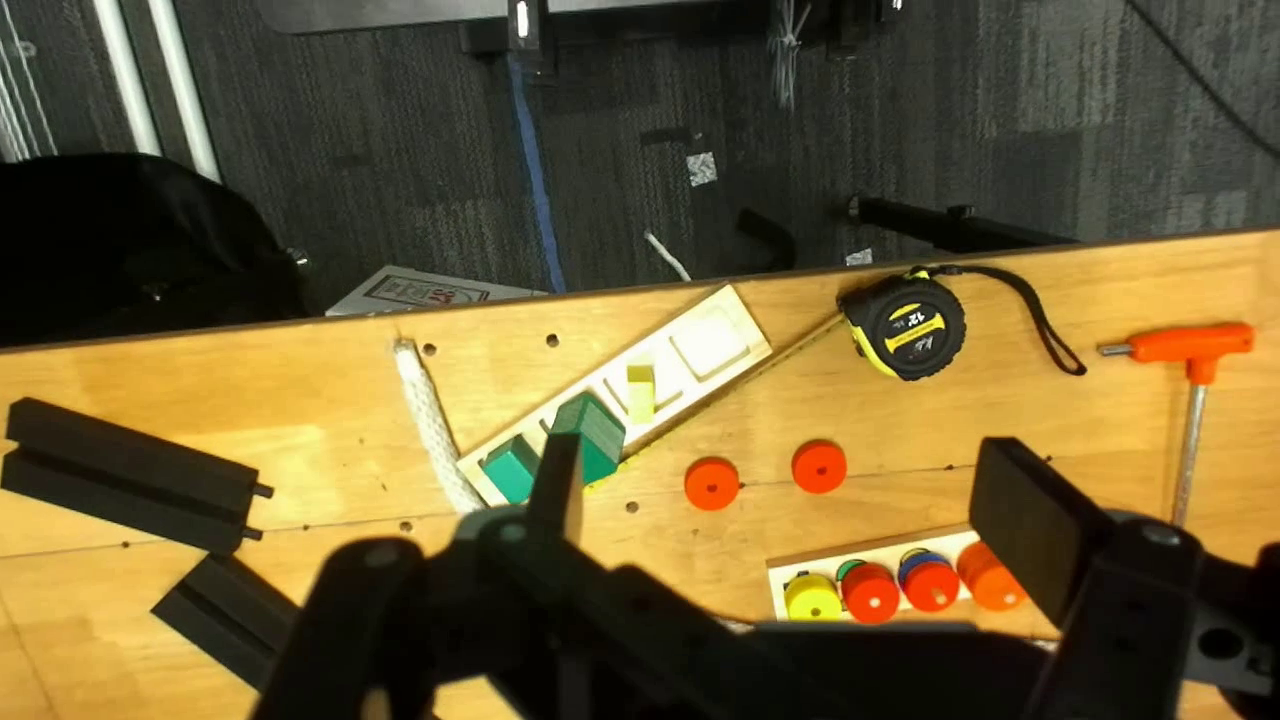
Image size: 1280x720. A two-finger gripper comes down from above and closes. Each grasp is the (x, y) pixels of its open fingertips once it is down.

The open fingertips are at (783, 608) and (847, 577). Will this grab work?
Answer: No

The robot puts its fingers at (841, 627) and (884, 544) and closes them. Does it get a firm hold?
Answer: Yes

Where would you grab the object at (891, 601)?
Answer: [[833, 563], [841, 617]]

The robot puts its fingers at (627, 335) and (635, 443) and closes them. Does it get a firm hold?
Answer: No

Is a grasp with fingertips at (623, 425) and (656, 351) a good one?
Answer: No

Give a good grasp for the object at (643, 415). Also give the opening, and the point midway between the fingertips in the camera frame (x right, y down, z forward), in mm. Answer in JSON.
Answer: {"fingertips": [[614, 357], [662, 423]], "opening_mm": 56, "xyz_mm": [-2, 18, 483]}

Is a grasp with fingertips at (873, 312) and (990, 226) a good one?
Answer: No

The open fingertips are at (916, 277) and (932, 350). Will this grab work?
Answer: No

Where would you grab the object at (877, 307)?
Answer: [[857, 370], [945, 266]]

